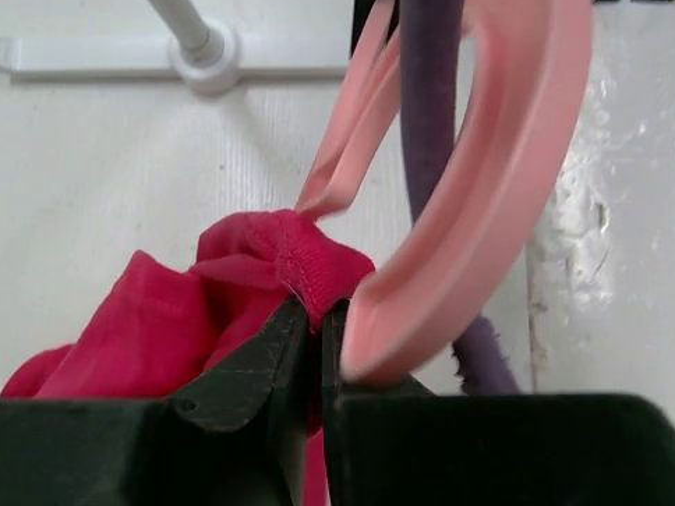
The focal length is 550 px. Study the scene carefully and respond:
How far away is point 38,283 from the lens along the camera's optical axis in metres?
0.443

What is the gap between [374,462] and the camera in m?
0.031

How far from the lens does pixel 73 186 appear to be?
0.453 meters

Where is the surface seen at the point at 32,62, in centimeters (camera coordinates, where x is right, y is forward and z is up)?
(-26.3, 46.5, 16.5)

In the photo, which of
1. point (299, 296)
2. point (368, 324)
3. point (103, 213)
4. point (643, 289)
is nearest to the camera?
point (368, 324)

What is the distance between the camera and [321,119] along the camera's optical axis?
0.442 m

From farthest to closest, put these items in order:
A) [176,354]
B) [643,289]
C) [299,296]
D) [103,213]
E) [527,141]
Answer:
[103,213] → [643,289] → [176,354] → [299,296] → [527,141]

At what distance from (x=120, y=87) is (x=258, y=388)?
0.448 m

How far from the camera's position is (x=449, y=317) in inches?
3.04

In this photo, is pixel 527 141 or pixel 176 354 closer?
pixel 527 141

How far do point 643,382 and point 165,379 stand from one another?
0.346 metres

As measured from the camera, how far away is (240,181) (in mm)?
441

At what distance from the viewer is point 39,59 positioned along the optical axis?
0.465 m

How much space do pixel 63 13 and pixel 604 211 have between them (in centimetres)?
48.5

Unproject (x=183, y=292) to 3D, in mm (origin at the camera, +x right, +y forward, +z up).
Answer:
(-58, 204, -15)

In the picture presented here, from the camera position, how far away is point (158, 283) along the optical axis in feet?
0.678

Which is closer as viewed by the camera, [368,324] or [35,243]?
[368,324]

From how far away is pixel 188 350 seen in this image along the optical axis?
20.2 cm

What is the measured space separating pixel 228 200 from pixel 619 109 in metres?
0.317

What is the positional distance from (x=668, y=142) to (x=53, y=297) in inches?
19.71

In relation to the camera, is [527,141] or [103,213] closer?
[527,141]

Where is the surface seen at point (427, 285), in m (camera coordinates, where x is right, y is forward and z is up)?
(0.013, 0.082, -0.005)
